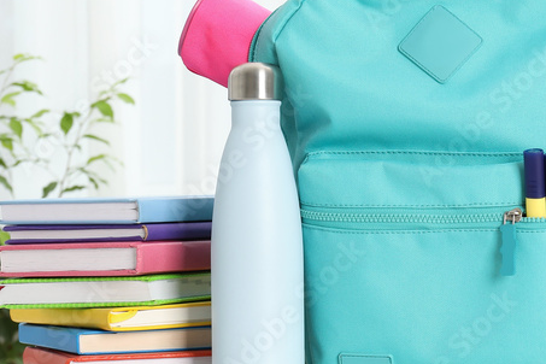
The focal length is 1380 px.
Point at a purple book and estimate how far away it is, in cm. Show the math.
Location: (106, 234)
Endpoints: (5, 232), (207, 229)
Apparent span = √((207 - 5)² + (232 - 229)²) = 202 px
Actual span ≈ 16.6 cm
Depth = focal length · actual span / apparent span = 1380 · 16.6 / 202 = 113.4 cm
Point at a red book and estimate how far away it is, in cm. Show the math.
Location: (103, 258)
Endpoints: (1, 263), (209, 256)
Apparent span = √((209 - 1)² + (263 - 256)²) = 208 px
Actual span ≈ 16.9 cm
Depth = focal length · actual span / apparent span = 1380 · 16.9 / 208 = 112.1 cm
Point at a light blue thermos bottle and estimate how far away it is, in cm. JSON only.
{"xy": [256, 253], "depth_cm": 105.2}
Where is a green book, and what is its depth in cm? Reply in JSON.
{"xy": [103, 289], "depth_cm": 111.5}
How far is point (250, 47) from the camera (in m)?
1.159
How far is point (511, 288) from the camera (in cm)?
106.5
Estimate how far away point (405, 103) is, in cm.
109.7
